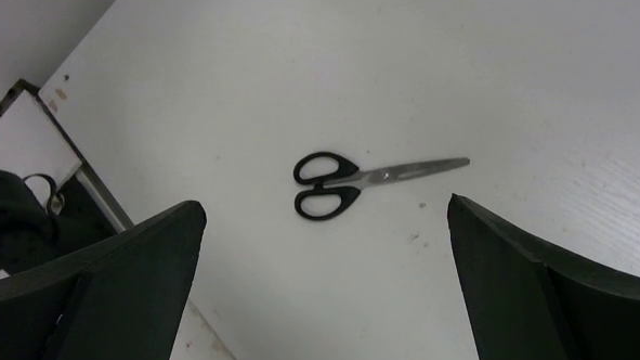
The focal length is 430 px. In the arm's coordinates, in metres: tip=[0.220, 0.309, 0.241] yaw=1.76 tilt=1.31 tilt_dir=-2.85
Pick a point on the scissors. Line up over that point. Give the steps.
Scissors: at (360, 180)
Going straight down, the gripper lands at: (429, 281)
Offset right in the image ≈ -0.053 m
Offset up in the image ≈ 0.089 m
Image right, in the arm's axes = (cos(yaw), sin(yaw)) = (cos(1.76), sin(1.76)) = (-0.188, 0.982)
Image up, in the arm's axes = (-sin(yaw), cos(yaw)) = (-0.982, -0.188)
Move = offset right × image right + offset up × image up = -0.053 × (-0.188, 0.982) + 0.089 × (-0.982, -0.188) = (-0.077, -0.069) m
New position = tip + move = (0.220, 0.309) + (-0.077, -0.069) = (0.143, 0.240) m
Length of the move = √((-0.077)² + (-0.069)²) = 0.103 m
Lined up before the move (within 0.02 m)? 0.103 ≥ 0.02, so no
